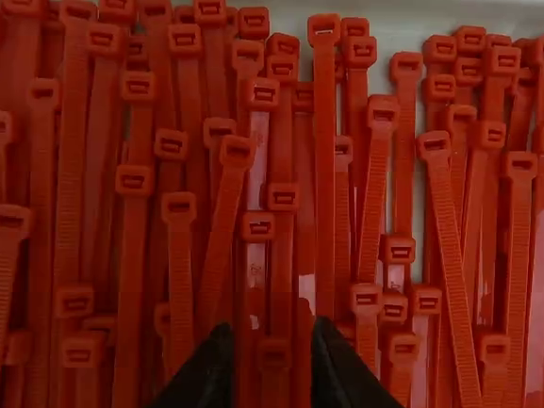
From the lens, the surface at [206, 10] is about 0.105m away.
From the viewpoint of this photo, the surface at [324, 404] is 0.082m away.
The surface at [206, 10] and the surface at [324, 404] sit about 0.108m from each other.
